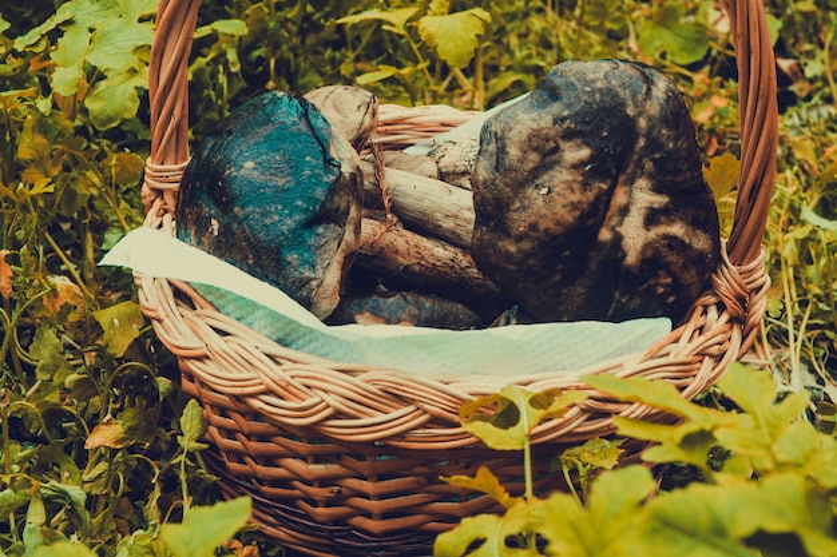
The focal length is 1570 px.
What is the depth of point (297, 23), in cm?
108.8
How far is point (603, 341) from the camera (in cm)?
76.2
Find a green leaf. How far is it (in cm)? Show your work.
Position in the image: (514, 414)
Opposite edges: (463, 426), (586, 394)
Size in the image = √((586 - 463)² + (426 - 394)²) = 127 px
Physical size ≈ 5.3 cm
Depth = focal length · physical size / size in the image = 1570 · 5.3 / 127 = 65.5 cm
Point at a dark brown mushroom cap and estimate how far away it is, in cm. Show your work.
Position in the image: (595, 197)
Opposite edges: (574, 63), (614, 319)
Size in the image = √((614 - 574)² + (319 - 63)²) = 259 px
Physical size ≈ 12.9 cm
Depth = focal length · physical size / size in the image = 1570 · 12.9 / 259 = 78.2 cm
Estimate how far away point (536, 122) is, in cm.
76.6
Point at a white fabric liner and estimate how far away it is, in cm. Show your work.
Position in the image: (385, 339)
Opposite edges: (100, 263), (658, 339)
Size in the image = √((658 - 100)² + (339 - 263)²) = 563 px
Physical size ≈ 27.1 cm
Depth = focal length · physical size / size in the image = 1570 · 27.1 / 563 = 75.6 cm
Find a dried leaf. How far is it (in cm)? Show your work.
Position in the image: (484, 485)
Opposite edges: (444, 477), (520, 500)
Size in the image = √((520 - 444)² + (500 - 477)²) = 79 px
Physical size ≈ 3.2 cm
Depth = focal length · physical size / size in the image = 1570 · 3.2 / 79 = 63.6 cm
